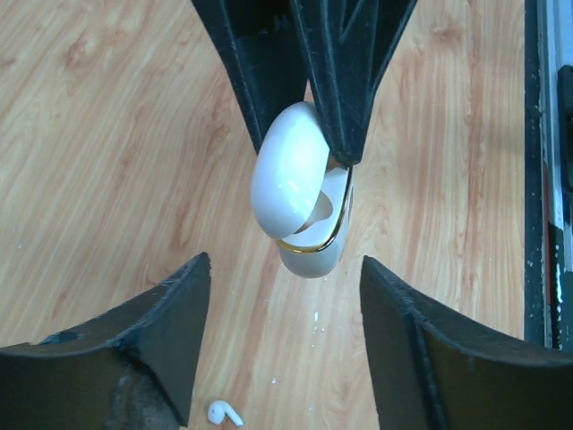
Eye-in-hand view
Operator: Say how much deeper the spot at pixel column 561, row 95 sits than the spot at pixel column 23, row 320.
Robot: 172 mm.
Operator: What depth would a depth sensor at the camera report for the spot at pixel column 90, row 136?
Robot: 416 mm.
Operator: Range to the spot at pixel column 414, row 55?
Robot: 516 mm.
Operator: How much distance separates the camera from the spot at pixel column 29, row 198?
Robot: 382 mm.
Operator: what depth is the spot at pixel column 529, row 176 at
Robot: 465 mm.
Operator: Compute the norm of the vector from the spot at pixel column 90, row 136 to the spot at pixel column 178, row 146.
Robot: 94 mm.
Operator: Say how far the spot at pixel column 23, row 320 is from the spot at pixel column 529, row 176.
Robot: 560 mm.
Operator: Could you estimate how far the spot at pixel column 178, row 146 is from the camera?
Robot: 423 mm.
